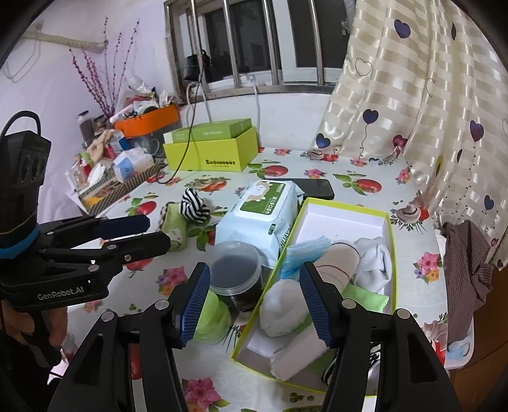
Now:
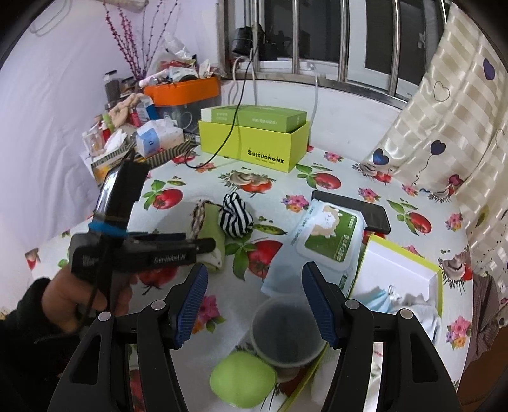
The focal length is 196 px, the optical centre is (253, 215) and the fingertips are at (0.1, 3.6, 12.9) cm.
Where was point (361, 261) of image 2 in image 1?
[301, 220]
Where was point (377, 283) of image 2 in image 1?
[322, 234]
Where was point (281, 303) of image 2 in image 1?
[227, 254]
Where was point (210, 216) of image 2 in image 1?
[175, 210]
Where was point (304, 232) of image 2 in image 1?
[240, 201]
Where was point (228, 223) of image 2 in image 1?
[186, 208]
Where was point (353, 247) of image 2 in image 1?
[281, 204]
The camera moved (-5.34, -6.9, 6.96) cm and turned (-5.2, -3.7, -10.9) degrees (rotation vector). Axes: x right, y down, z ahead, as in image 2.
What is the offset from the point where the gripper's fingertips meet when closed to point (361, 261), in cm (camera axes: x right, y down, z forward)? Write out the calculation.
Same point in image 1: (301, 220)
Lens distortion: too large to triangulate
Depth by eye ~ 22.6 cm
Right of the camera ~ 14.4 cm
Down from the camera ~ 6.1 cm
From the fingertips = (right, down, depth) - fingertips = (14.4, 6.1, 22.6) - (0.1, 3.6, 12.9) = (14.3, 2.5, 9.7) cm
Between the fingers? no
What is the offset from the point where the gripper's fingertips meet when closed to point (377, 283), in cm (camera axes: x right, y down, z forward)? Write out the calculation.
Same point in image 1: (322, 234)
Lens distortion: too large to triangulate
Depth by eye ~ 22.9 cm
Right of the camera ~ 17.9 cm
Down from the camera ~ 9.8 cm
From the fingertips = (right, down, depth) - fingertips = (17.9, 9.8, 22.9) - (0.1, 3.6, 12.9) = (17.8, 6.2, 10.0) cm
Between the fingers? no
